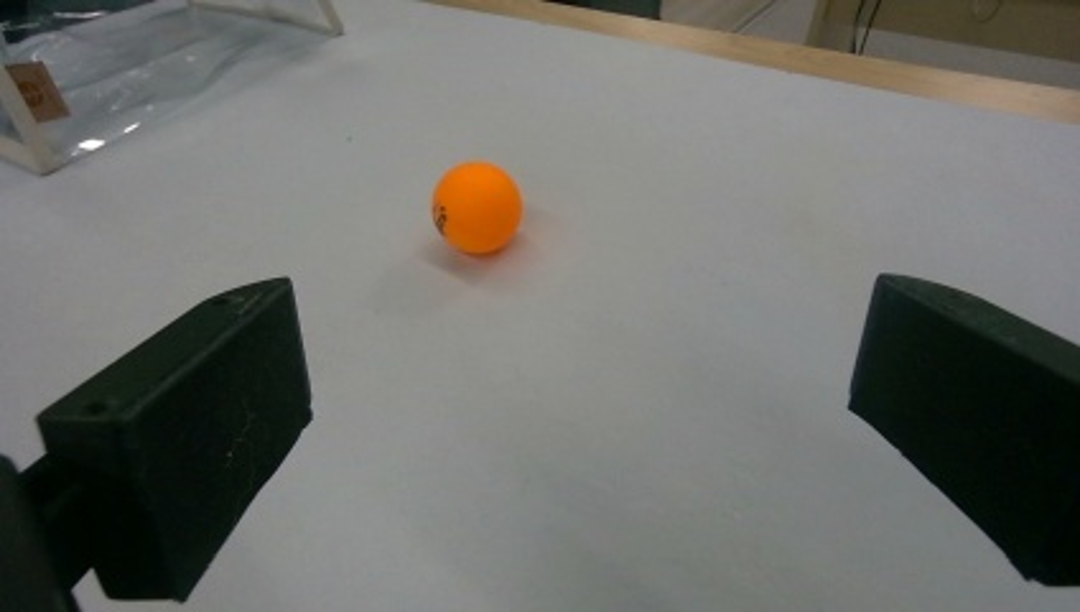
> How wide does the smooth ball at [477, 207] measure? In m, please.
Around 0.039 m, I'd say.
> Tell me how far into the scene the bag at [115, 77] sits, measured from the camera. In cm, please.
About 42.6 cm from the camera.
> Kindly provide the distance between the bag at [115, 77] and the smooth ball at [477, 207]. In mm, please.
Roughly 383 mm.
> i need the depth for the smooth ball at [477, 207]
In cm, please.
The camera is 23.3 cm from the smooth ball at [477, 207].
